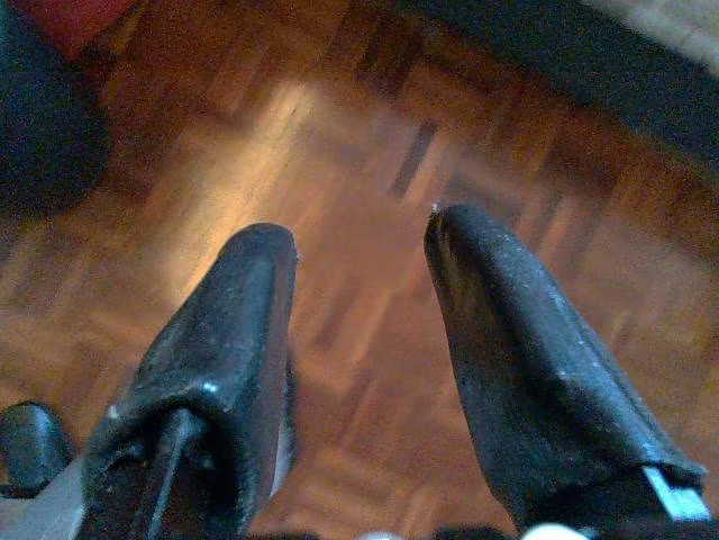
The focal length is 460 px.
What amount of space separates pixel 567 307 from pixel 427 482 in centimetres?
71.4

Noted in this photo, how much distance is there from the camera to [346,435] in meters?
0.677

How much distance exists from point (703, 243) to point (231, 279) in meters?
0.975

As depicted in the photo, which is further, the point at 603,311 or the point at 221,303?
the point at 603,311

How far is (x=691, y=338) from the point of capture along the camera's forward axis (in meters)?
0.803

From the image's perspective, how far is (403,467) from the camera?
2.258 feet

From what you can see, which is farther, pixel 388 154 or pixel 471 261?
pixel 388 154

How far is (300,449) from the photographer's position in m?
0.671

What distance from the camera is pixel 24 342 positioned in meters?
0.623

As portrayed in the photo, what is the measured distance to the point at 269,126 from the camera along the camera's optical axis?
2.112 feet

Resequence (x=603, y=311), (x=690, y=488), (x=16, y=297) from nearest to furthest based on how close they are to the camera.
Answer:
(x=690, y=488)
(x=16, y=297)
(x=603, y=311)

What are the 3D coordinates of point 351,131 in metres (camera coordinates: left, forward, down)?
(0.016, 0.656, -0.195)

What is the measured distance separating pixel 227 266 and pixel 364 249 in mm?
595

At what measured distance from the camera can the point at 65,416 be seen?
2.085 feet

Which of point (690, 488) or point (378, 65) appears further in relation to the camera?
point (378, 65)

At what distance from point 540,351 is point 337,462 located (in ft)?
2.246

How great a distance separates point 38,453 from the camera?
0.588m

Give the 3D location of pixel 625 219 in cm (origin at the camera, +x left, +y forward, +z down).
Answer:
(-44.7, 76.3, -7.6)

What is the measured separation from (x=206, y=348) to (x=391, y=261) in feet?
2.019

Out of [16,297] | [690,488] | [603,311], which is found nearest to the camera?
[690,488]

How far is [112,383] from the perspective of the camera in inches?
25.11

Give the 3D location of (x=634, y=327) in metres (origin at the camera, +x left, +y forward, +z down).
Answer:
(-0.471, 0.777, 0.109)

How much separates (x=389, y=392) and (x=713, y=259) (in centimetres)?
64.0
